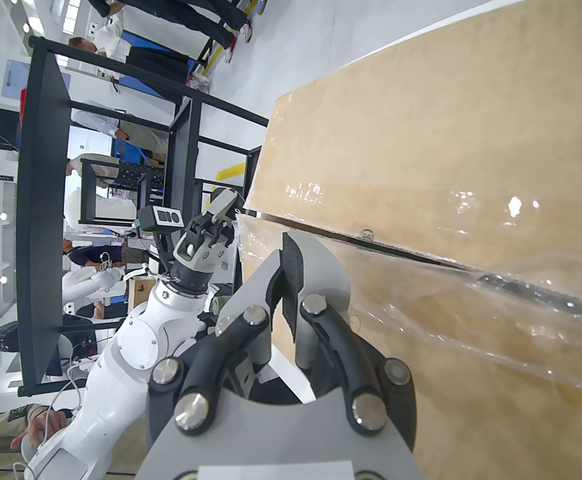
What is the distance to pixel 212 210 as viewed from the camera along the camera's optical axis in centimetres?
31.7

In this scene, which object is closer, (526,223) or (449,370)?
(526,223)

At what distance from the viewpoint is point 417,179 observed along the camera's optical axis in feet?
0.38

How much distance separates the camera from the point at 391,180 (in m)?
0.13

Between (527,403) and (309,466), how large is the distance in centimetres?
9.1

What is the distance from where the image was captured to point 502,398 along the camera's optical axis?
8.7cm

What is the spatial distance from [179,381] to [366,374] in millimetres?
51

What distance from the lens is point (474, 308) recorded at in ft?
0.31

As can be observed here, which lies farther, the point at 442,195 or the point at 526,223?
the point at 442,195

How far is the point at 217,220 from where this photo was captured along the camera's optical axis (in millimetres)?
319

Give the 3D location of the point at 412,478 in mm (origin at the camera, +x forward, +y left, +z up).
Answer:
(46, -25, -49)

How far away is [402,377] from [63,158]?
0.92 metres

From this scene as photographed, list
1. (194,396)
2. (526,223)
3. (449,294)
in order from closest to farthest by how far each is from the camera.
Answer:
(194,396) < (526,223) < (449,294)

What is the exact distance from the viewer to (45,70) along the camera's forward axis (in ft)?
1.39

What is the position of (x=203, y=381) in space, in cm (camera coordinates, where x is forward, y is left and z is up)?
(6.3, 2.3, -3.8)

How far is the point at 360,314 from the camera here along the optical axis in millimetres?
145

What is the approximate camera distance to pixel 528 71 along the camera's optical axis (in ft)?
0.28

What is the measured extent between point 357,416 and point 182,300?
322mm

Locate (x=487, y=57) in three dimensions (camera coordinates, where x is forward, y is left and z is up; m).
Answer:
(0.101, -0.092, 0.086)

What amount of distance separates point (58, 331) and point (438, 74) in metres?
1.02

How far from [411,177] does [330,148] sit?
0.07 metres

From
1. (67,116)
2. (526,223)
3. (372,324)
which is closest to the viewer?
(526,223)

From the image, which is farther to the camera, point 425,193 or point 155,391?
point 425,193
